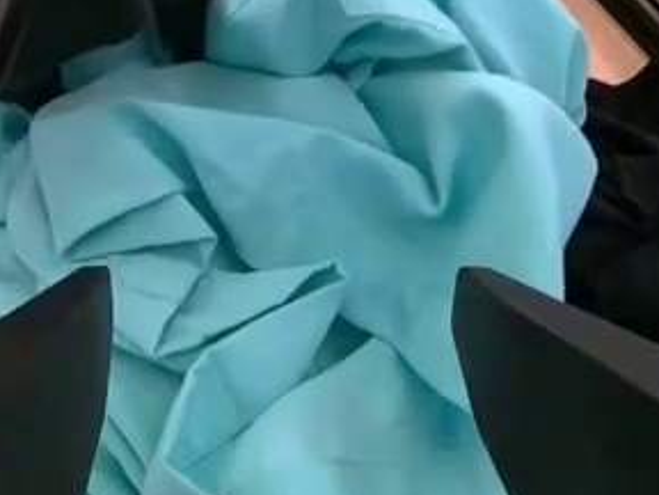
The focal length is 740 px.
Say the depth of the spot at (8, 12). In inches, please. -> 5.8 inches
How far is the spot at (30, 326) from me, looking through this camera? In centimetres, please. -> 8.0 centimetres
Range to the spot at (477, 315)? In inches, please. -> 4.1 inches
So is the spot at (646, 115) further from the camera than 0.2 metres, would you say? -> yes
